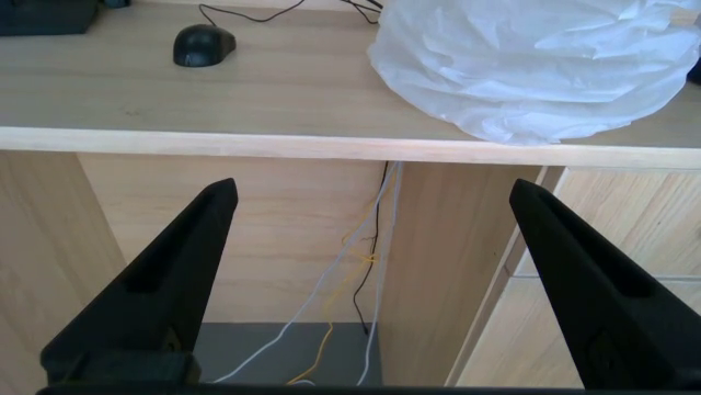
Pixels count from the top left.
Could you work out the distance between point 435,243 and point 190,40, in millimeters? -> About 412mm.
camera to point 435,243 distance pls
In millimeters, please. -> About 541mm.
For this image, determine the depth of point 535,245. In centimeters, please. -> About 11.6cm.
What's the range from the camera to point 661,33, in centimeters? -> About 22.3cm.
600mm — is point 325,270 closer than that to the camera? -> No.
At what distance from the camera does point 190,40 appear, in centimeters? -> About 35.5cm.
